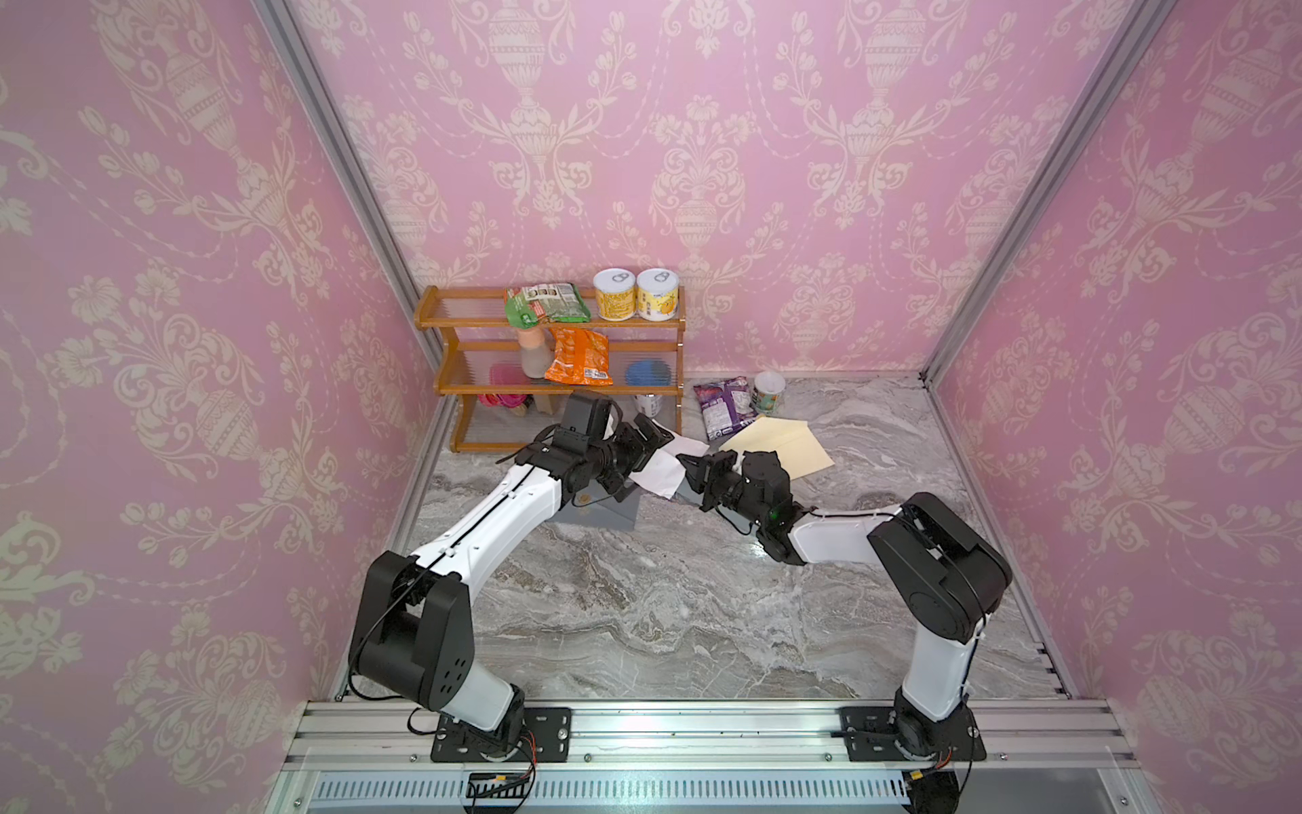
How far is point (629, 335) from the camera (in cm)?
117.2
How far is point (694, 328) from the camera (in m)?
1.153
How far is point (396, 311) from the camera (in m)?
1.042
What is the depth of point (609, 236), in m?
0.977
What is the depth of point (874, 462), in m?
1.069
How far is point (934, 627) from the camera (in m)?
0.515
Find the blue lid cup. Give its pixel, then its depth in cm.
(645, 373), 108.0 cm
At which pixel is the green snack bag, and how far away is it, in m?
(531, 306), 0.884 m
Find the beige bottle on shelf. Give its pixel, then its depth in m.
(535, 355), 0.978 m
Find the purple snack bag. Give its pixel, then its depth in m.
(727, 405), 1.117 m
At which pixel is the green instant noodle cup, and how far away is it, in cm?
(768, 386), 111.6 cm
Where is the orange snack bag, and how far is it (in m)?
(580, 357), 1.004 m
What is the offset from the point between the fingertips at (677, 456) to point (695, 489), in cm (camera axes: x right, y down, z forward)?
2.8, 5.0, -6.1
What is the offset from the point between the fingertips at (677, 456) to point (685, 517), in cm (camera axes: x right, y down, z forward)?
1.8, 12.5, 8.4
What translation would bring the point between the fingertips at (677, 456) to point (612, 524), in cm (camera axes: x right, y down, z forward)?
-12.4, 13.6, 7.0
